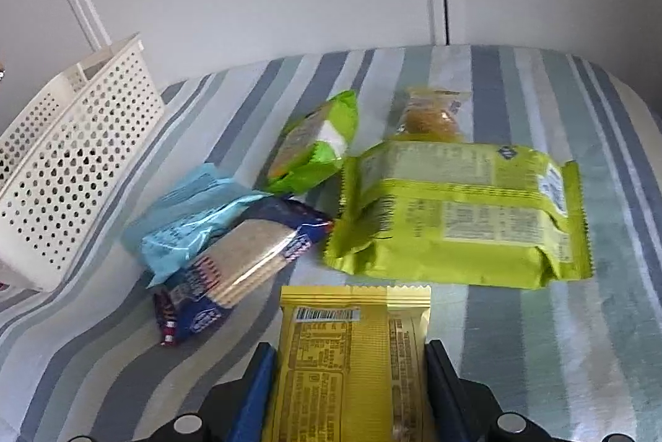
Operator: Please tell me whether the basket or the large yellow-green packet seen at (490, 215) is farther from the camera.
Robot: the basket
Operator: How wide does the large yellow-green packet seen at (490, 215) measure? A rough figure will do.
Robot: ~8 cm
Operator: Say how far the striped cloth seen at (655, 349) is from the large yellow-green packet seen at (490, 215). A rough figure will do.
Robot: ~11 cm
